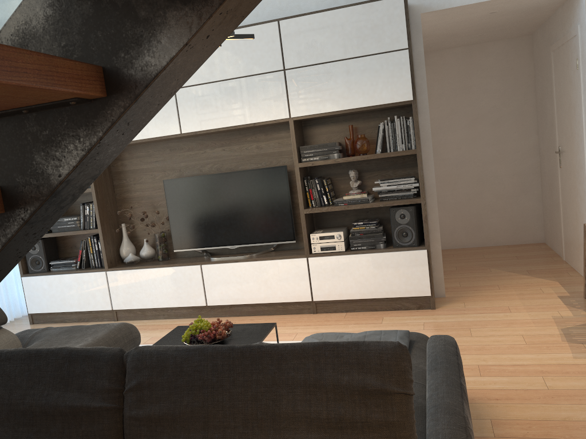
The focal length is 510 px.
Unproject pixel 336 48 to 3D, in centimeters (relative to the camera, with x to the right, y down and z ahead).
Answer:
(35, -136, 401)

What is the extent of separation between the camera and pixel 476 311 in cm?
398

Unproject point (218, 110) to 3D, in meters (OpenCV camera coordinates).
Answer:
(-0.63, -0.93, 4.34)

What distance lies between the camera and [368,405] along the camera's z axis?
0.99m

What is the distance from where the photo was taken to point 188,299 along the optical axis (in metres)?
4.69

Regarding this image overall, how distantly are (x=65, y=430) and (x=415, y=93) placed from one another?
11.4 ft

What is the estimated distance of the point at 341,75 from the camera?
404 centimetres

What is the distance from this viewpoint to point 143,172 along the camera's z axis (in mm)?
4980

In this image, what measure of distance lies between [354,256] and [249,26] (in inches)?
82.2

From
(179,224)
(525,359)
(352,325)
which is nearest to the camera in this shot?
(525,359)

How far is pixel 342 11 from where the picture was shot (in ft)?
13.0

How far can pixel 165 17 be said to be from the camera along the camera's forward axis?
0.80 m

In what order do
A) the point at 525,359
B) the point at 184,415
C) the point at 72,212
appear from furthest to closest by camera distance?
1. the point at 72,212
2. the point at 525,359
3. the point at 184,415

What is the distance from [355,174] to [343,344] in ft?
11.1

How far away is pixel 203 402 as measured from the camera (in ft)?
3.55

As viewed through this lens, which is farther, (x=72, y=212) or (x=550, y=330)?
(x=72, y=212)

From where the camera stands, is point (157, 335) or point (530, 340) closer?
point (530, 340)

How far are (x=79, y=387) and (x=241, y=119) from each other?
132 inches

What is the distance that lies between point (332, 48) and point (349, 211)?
1388mm

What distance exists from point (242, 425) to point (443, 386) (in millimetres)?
707

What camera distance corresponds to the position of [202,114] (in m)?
4.38

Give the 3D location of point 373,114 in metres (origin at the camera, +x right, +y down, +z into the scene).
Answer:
(0.69, -0.90, 4.34)
